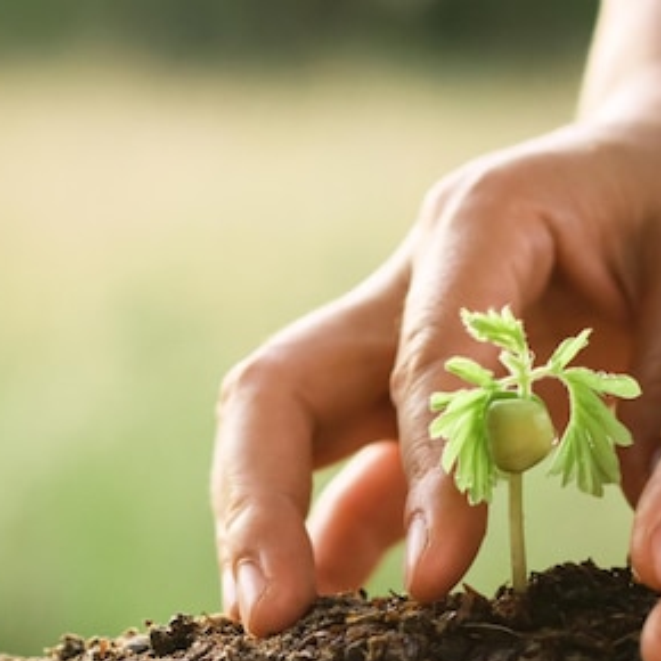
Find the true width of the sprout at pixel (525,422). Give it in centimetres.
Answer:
approx. 3.7 cm
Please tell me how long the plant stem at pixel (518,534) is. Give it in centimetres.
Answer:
approx. 2.2 cm
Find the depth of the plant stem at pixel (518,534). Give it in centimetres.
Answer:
approx. 44.1 cm
